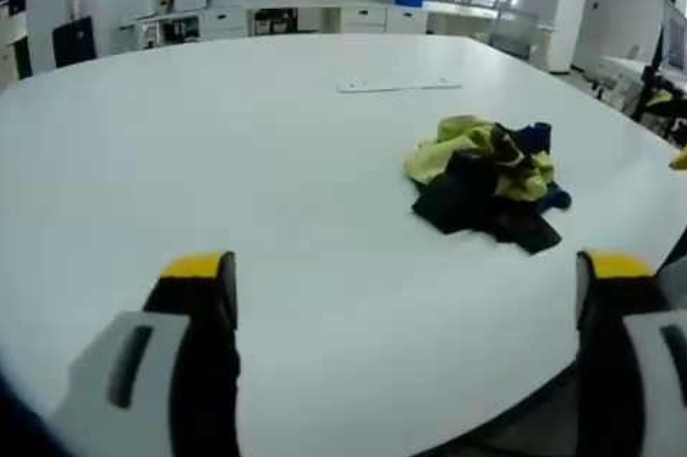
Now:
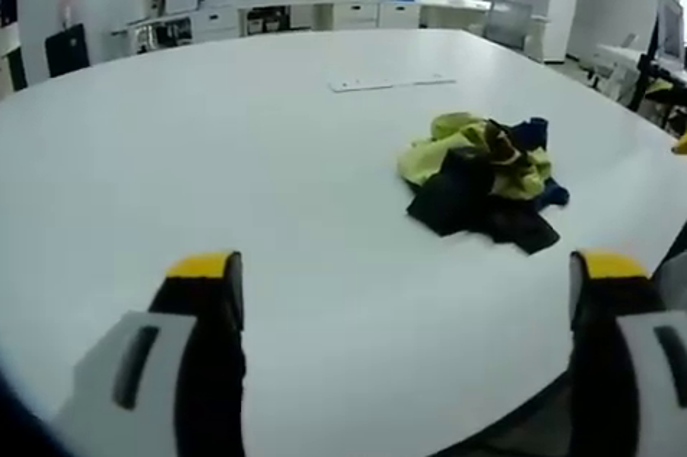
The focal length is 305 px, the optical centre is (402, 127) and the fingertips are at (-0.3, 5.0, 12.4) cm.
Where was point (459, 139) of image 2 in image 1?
[464, 141]
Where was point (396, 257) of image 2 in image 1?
[399, 253]
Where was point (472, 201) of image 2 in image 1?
[476, 200]
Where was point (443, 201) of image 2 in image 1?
[447, 200]
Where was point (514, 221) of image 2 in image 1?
[517, 222]
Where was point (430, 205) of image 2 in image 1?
[435, 203]
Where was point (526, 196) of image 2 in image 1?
[529, 198]
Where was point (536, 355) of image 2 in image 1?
[533, 355]
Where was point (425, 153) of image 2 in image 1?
[430, 154]
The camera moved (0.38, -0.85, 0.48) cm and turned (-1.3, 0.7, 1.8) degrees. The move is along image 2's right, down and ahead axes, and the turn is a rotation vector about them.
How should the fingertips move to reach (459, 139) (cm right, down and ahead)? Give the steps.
In image 1: (464, 141)
Lens distortion: small
With the camera's turn undone = (464, 141) rotated by (1.3, -0.7, -1.8) degrees = (460, 132)
Parallax in y = 132 - 139 = -7 px, too small to triangulate
Depth ≈ 35.8 cm
Right of the camera ≈ 6.8 cm
Down from the camera ≈ 1.3 cm
Offset = (right, down, depth) - fingertips = (6.8, 1.3, 35.8) - (-0.3, 5.0, 12.4) = (7.1, -3.7, 23.4) cm
Is that point where the fingertips would close? no
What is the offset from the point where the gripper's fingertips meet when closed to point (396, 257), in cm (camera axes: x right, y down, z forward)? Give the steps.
In image 1: (399, 253)
Lens distortion: small
With the camera's turn undone = (399, 253) rotated by (1.3, -0.7, -1.8) degrees = (399, 245)
Parallax in y = 245 - 257 = -12 px
Pixels from centre = 245 - 127 = 118 px
Depth = (focal length * move down - pixels from centre * move ahead) / parallax = (305 * (-0.85) - 118 * 0.48) / (-12) = (-259.25 - 56.64) / (-12) = -315.89 / (-12) = 26.3 cm
Right of the camera ≈ -0.6 cm
Down from the camera ≈ 11.9 cm
Offset = (right, down, depth) - fingertips = (-0.6, 11.9, 26.3) - (-0.3, 5.0, 12.4) = (-0.3, 6.9, 13.9) cm
Is that point where the fingertips would close? no
